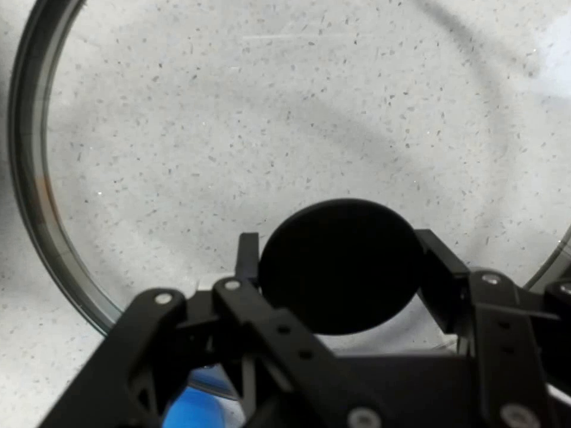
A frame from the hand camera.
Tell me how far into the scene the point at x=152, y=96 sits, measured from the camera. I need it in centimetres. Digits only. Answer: 23.2
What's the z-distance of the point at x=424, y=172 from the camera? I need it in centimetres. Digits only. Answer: 27.6
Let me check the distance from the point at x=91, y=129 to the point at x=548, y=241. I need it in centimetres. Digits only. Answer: 30.5
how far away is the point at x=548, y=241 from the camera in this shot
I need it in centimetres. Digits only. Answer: 31.1
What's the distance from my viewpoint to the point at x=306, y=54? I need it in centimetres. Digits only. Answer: 23.8
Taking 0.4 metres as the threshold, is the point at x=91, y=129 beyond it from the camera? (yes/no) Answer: no
